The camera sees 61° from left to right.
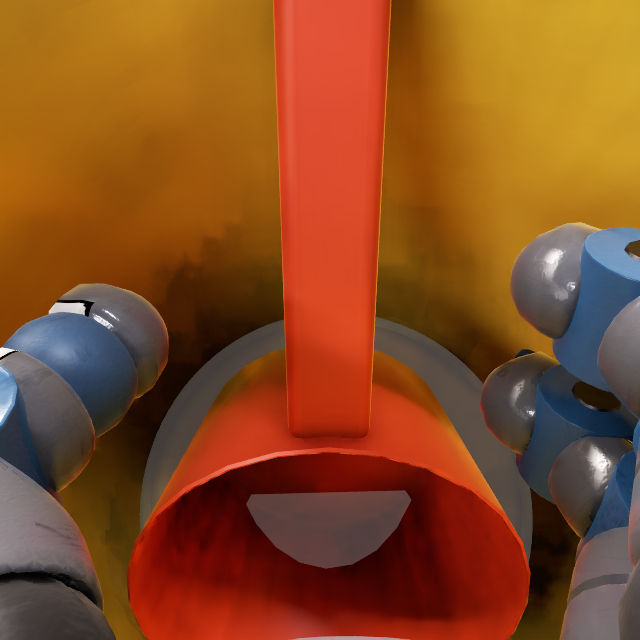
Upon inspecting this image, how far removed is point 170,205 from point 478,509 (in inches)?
6.85

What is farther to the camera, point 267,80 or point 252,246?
point 252,246

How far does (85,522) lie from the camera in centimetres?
24.1

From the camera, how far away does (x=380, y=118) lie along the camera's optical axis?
128 mm

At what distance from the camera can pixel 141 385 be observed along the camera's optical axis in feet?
0.34

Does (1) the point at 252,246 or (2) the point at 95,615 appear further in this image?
(1) the point at 252,246

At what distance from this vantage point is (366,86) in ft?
0.41

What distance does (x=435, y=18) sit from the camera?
14.0cm

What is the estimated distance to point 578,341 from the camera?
0.305 feet

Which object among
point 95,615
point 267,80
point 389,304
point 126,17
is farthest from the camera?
point 389,304

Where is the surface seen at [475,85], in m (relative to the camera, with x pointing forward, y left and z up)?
(0.155, -0.044, 0.066)

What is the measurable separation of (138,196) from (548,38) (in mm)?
130

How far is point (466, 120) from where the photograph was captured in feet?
0.55

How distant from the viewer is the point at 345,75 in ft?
0.40

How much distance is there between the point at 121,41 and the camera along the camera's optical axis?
0.450ft

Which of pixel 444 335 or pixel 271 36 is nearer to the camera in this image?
pixel 271 36

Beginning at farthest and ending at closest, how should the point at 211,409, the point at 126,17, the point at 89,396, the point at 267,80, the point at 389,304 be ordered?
the point at 389,304
the point at 211,409
the point at 267,80
the point at 126,17
the point at 89,396

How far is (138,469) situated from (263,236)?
0.478ft

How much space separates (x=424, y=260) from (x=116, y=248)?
0.13m

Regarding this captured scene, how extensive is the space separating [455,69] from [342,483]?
209mm

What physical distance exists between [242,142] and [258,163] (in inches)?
0.49

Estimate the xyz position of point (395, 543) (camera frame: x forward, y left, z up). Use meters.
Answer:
(0.280, -0.039, -0.114)

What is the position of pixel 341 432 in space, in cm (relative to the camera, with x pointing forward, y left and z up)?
(16.9, -0.7, -3.5)
